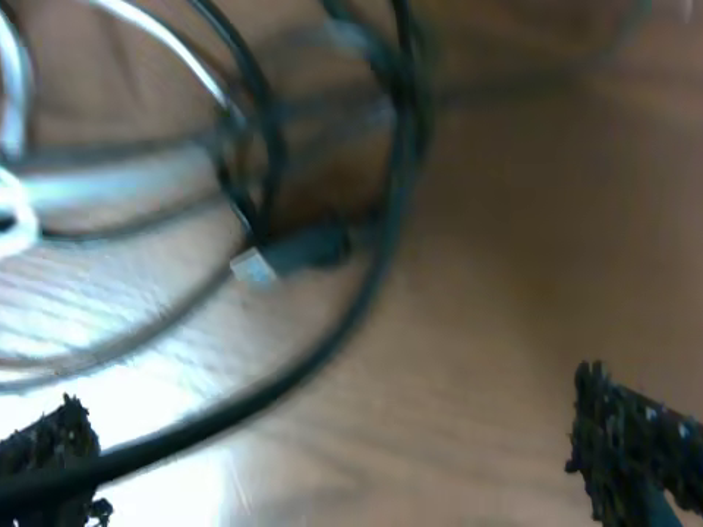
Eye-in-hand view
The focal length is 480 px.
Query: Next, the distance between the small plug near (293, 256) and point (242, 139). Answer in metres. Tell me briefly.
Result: Straight-line distance, the small plug near (293, 256) to point (242, 139): 0.05 m.
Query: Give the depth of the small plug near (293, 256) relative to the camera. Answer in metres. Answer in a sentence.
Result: In this image, the depth of the small plug near (293, 256) is roughly 0.17 m.
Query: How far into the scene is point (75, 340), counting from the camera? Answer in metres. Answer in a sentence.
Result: Along the camera's viewing axis, point (75, 340) is 0.16 m out.
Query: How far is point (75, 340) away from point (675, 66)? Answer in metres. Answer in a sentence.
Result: The actual distance between point (75, 340) and point (675, 66) is close to 0.25 m.
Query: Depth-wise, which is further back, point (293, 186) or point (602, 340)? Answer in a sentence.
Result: Of point (293, 186) and point (602, 340), the more distant from the viewpoint is point (602, 340).
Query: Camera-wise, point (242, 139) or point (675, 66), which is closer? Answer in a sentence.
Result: Between point (242, 139) and point (675, 66), the one closer to the camera is point (242, 139).
